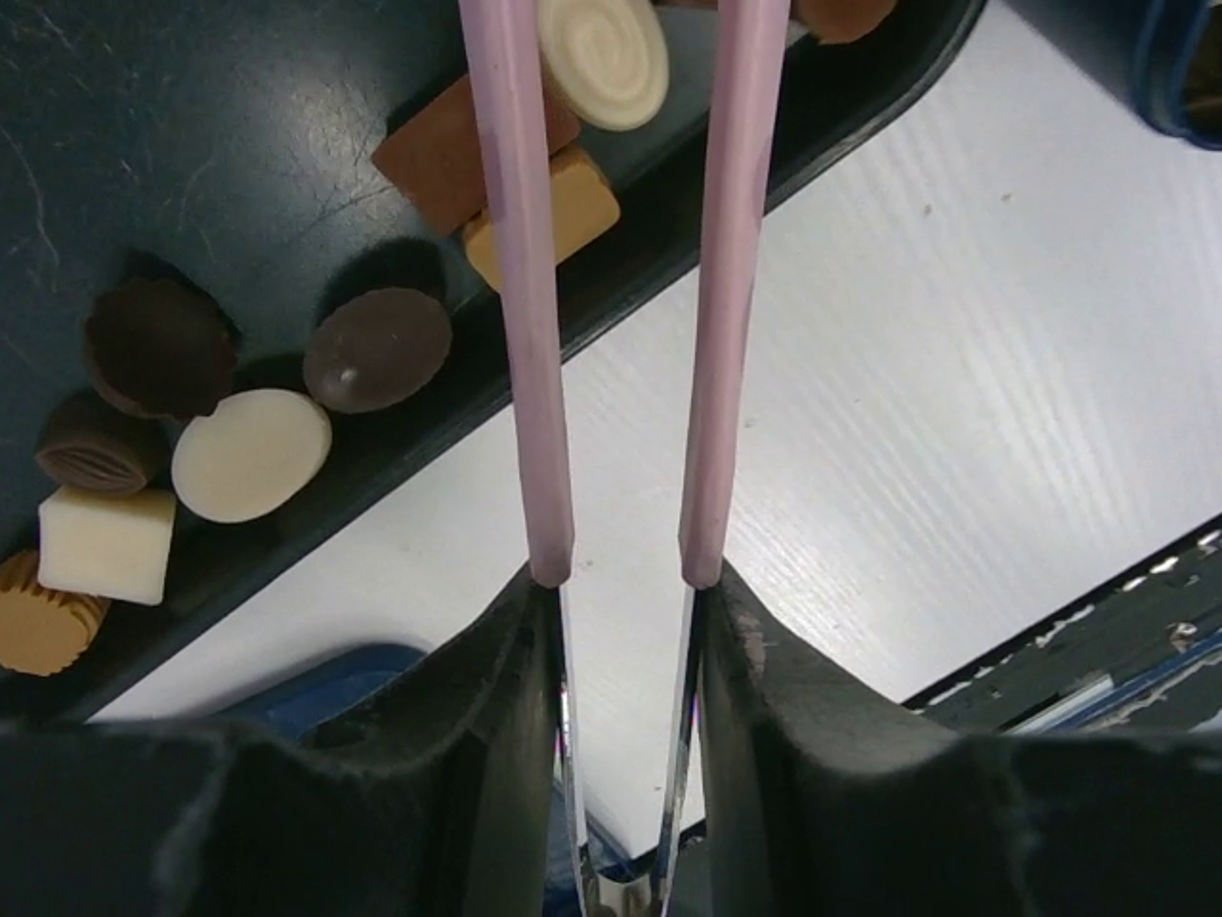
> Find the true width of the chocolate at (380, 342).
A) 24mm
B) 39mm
A
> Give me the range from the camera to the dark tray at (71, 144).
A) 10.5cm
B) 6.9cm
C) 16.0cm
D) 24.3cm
C
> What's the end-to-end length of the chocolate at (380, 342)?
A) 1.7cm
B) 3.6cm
B
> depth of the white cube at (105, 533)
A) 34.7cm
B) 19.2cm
B
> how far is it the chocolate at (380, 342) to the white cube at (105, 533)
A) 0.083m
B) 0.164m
A
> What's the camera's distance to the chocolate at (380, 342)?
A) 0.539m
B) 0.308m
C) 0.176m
C
